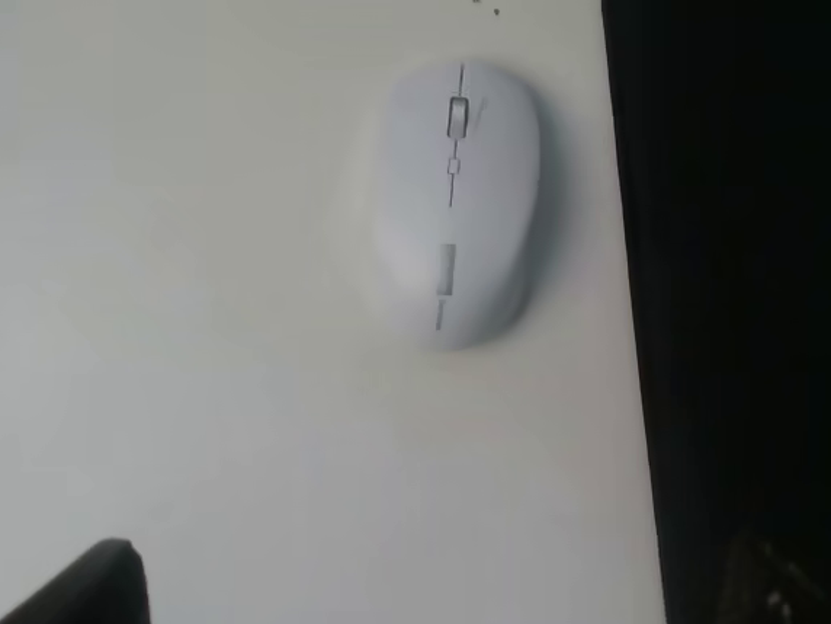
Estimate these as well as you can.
grip width for the mouse @ (458, 159) = 5.6 cm
the mouse @ (458, 159) span = 10.6 cm
depth of the mouse @ (458, 159) = 31.3 cm
